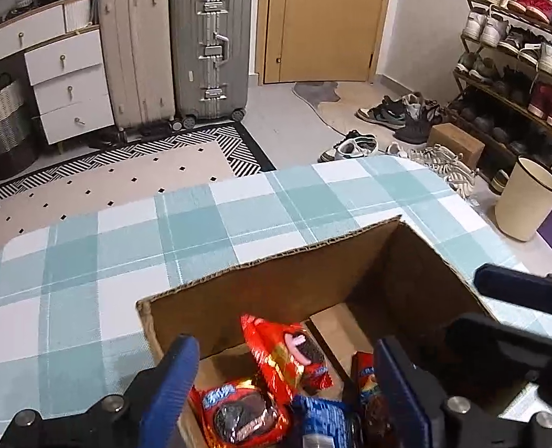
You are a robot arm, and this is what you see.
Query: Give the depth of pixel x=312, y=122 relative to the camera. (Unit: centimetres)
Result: approx. 171.9 cm
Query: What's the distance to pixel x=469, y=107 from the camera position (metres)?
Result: approx. 1.511 m
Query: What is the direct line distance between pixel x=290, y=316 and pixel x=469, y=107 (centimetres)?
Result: approx. 180.6 cm
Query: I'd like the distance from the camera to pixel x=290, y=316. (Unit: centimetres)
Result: approx. 27.5 cm
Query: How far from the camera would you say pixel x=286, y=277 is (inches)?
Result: approx. 9.3 in
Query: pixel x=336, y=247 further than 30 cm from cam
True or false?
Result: false
